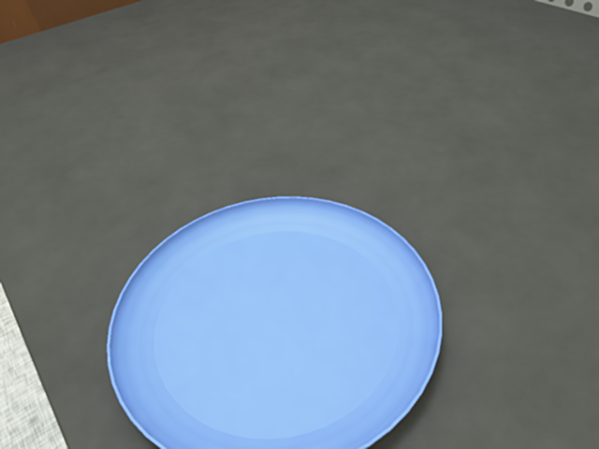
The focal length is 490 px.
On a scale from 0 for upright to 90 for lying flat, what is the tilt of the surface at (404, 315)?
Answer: 74°
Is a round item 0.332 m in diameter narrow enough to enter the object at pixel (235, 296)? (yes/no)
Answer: No
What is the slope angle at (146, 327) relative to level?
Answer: 17°
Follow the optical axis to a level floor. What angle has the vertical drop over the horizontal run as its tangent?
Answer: 44°
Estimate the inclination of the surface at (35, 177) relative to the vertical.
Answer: 90°
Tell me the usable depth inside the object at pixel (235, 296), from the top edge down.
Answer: 0.016 m
